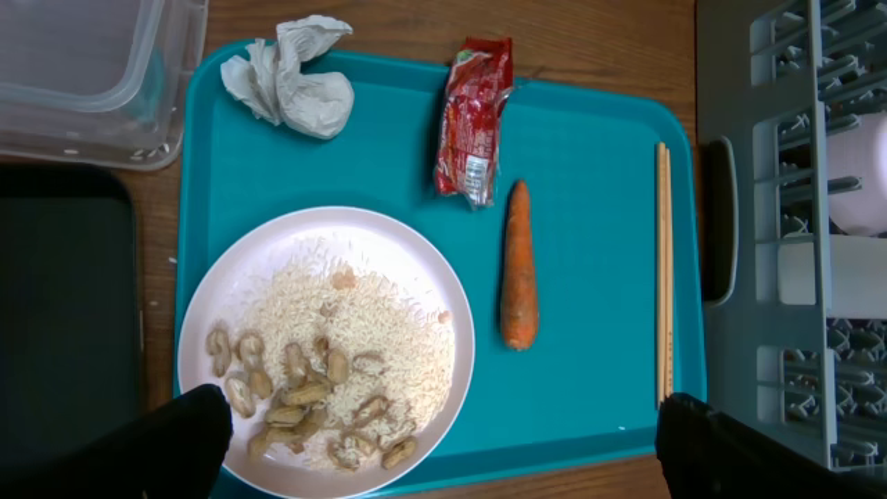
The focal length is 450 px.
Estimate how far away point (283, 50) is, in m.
0.27
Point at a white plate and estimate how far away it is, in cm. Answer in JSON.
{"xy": [367, 236], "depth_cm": 30.9}
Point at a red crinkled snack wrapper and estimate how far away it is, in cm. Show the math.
Position in the image: (481, 74)
Endpoints: (460, 192), (487, 40)
Size in the image = √((487 - 460)² + (192 - 40)²) = 154 px
Actual size ≈ 11.6 cm
Distance = focal length · actual size / size in the image = 450 · 11.6 / 154 = 33.9 cm
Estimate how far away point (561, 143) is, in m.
0.39
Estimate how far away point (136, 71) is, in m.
0.20
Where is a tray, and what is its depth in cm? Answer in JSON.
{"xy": [559, 410], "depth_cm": 36.1}
